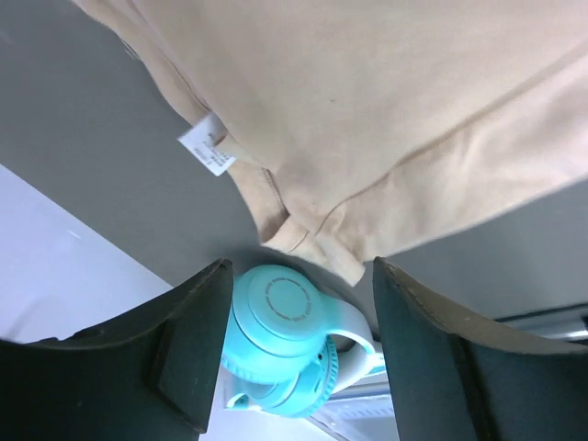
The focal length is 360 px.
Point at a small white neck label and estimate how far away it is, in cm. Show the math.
Position in the image: (200, 140)
Edge pixels: (195, 125), (229, 167)
Size in the image = √((229 - 195)² + (167 - 125)²) = 54 px
Actual size ≈ 3.0 cm
Depth = focal length · actual size / size in the image = 360 · 3.0 / 54 = 20.0 cm
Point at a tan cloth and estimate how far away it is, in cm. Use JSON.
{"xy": [390, 124], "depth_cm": 16.9}
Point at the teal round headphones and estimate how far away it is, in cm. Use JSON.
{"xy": [282, 358], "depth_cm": 23.1}
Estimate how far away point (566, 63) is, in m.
0.14
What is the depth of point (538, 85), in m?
0.15
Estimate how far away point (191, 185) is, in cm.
23.6
